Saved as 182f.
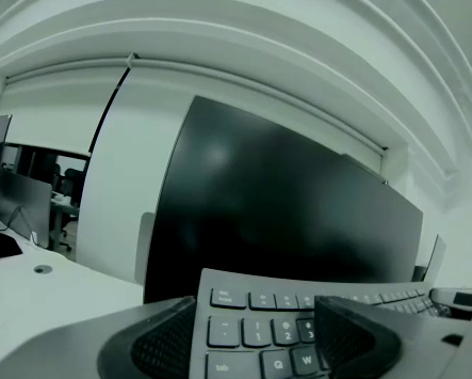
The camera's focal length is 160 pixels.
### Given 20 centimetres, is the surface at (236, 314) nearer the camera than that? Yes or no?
yes

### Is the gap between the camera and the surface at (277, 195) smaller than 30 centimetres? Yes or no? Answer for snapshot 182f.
yes

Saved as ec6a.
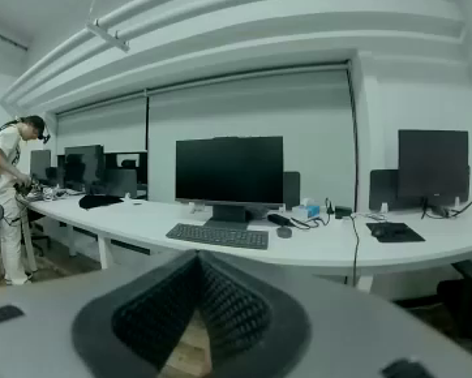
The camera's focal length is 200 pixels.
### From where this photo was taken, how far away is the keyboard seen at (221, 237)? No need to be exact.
82 centimetres

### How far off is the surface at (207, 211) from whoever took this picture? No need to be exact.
126 centimetres

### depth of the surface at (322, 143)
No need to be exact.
141 centimetres

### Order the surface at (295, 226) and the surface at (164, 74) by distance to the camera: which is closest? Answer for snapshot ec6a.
the surface at (295, 226)

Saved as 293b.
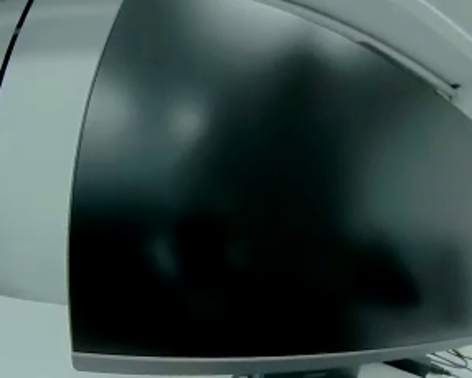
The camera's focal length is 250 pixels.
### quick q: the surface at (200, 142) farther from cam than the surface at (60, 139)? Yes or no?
no

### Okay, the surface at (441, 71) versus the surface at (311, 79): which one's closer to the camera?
the surface at (311, 79)

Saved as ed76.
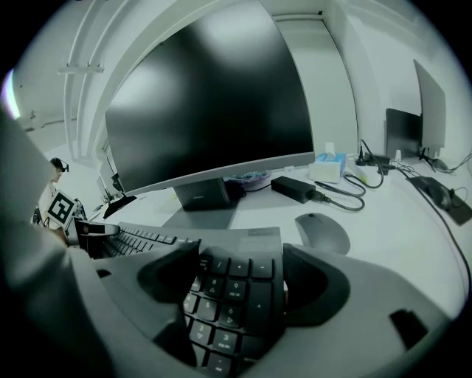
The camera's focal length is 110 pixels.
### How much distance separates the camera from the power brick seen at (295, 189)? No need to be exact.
26 centimetres

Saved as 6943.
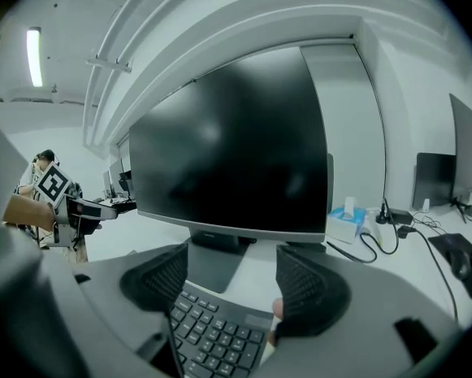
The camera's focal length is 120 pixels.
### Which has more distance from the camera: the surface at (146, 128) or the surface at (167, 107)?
the surface at (146, 128)

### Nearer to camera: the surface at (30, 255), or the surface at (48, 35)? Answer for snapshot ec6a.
the surface at (30, 255)

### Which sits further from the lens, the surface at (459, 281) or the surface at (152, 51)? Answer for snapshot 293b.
the surface at (459, 281)

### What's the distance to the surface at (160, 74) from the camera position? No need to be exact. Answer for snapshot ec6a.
138 centimetres

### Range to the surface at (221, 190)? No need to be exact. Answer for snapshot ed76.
28 centimetres

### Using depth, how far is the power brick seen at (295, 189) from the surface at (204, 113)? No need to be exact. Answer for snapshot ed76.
25 centimetres

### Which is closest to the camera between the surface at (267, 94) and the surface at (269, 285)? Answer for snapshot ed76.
the surface at (269, 285)

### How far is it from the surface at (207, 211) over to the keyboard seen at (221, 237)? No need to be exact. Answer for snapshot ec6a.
46 centimetres

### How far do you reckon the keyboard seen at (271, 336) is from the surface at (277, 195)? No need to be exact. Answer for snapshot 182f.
14 centimetres

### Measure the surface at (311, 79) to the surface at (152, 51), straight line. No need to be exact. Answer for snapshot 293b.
13 centimetres

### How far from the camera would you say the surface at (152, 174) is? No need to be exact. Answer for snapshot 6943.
30 centimetres

